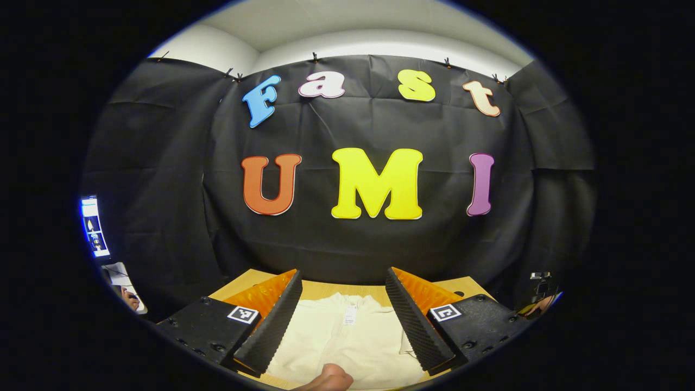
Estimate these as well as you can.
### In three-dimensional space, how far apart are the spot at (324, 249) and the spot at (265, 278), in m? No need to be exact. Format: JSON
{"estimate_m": 0.35}

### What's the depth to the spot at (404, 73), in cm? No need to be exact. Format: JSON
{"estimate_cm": 58}

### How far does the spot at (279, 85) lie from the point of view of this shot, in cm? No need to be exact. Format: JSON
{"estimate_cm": 67}

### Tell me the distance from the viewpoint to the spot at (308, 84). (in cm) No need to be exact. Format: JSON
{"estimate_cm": 65}

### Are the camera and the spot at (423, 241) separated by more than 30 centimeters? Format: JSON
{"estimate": true}

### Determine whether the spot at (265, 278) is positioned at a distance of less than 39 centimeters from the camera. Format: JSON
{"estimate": false}

